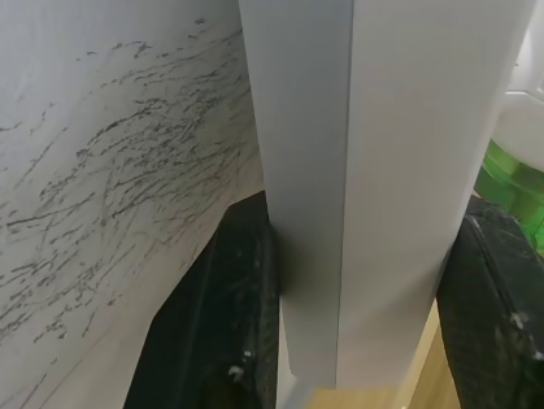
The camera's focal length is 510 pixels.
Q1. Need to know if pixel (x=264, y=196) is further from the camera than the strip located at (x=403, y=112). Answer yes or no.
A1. yes

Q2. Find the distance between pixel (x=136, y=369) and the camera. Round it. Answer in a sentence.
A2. Pixel (x=136, y=369) is at a depth of 6 centimeters.

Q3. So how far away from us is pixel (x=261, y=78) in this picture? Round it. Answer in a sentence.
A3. The image puts pixel (x=261, y=78) at a depth of 6 centimeters.

